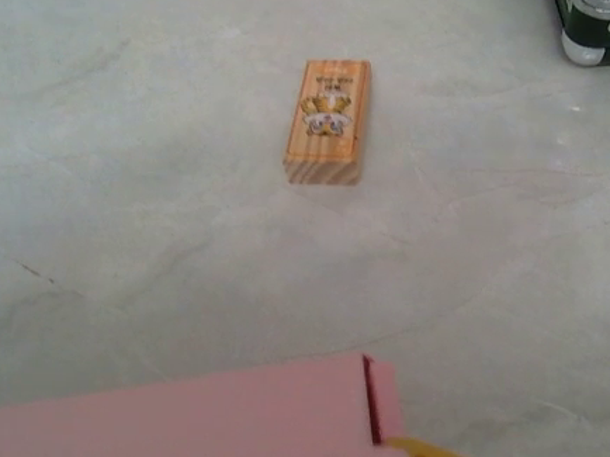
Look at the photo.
1. What does the small wooden block measure across?
Options: 0.03 m | 0.05 m
0.03 m
2. Guess how far the small wooden block is from the lens.
Options: 0.10 m | 0.22 m
0.22 m
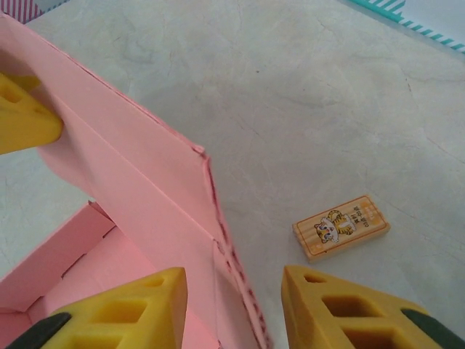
3. What does the small tan wooden block measure across?
Options: 0.03 m | 0.05 m
0.03 m
4. Guess how far the small tan wooden block is from the lens.
Options: 0.10 m | 0.39 m | 0.20 m
0.20 m
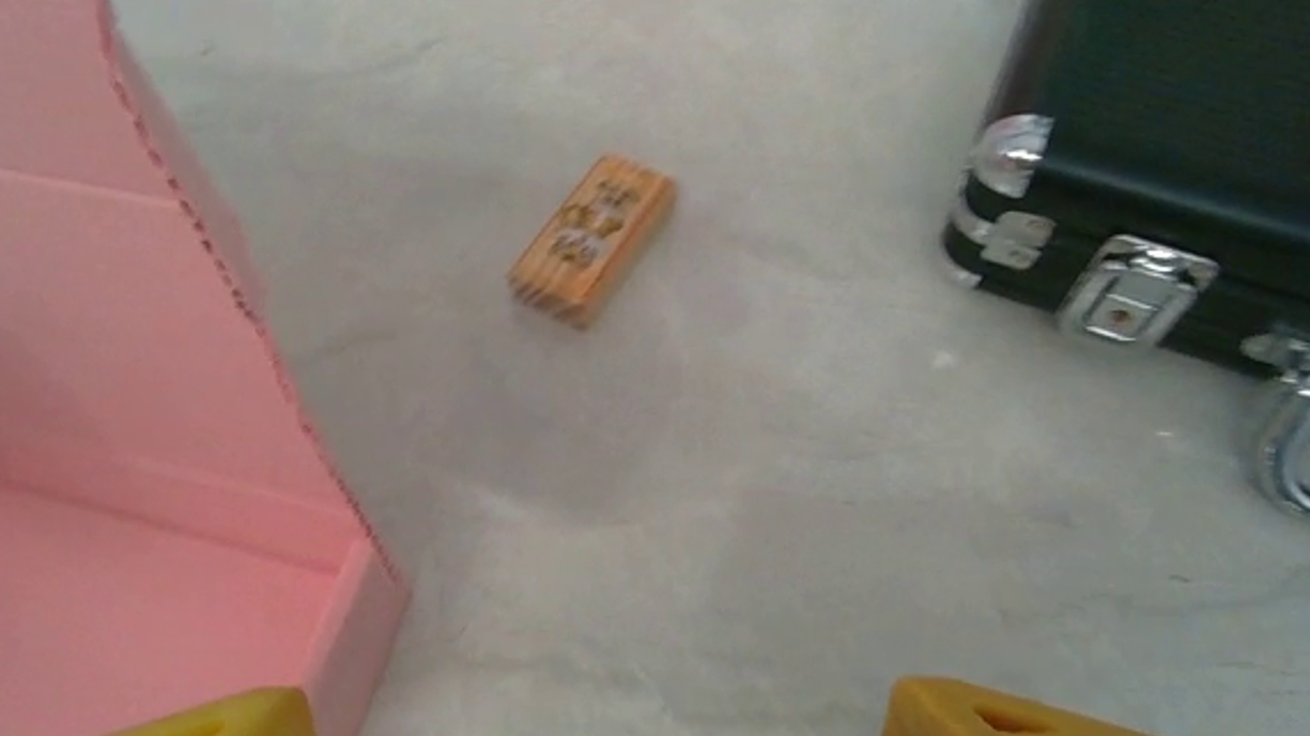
5. Guess how far the metal handle is from the lens.
Options: 0.15 m | 0.24 m
0.24 m
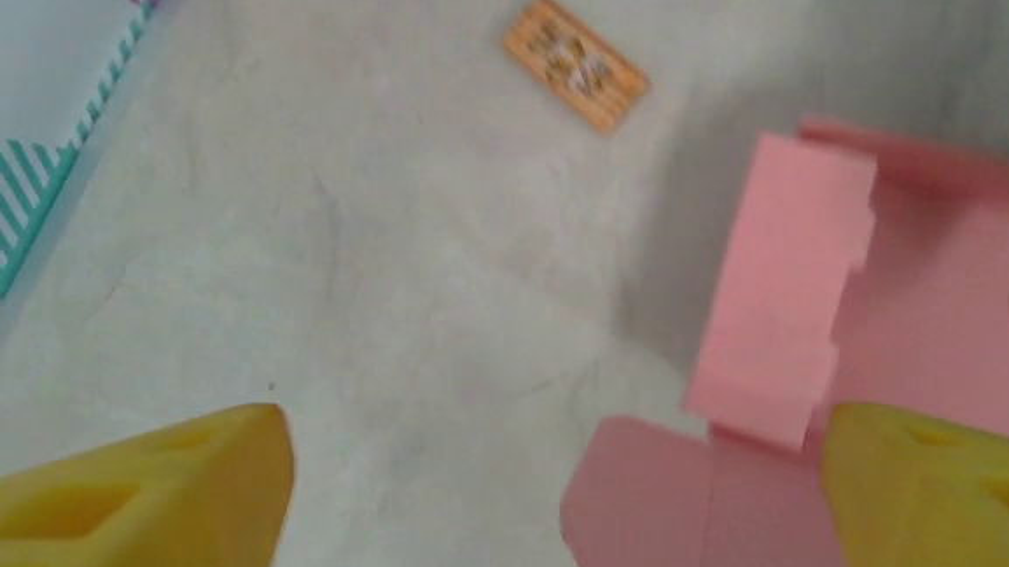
6. Guess how far the small tan wooden block seen at (581, 67) is from the lens.
Options: 0.13 m | 0.28 m
0.28 m
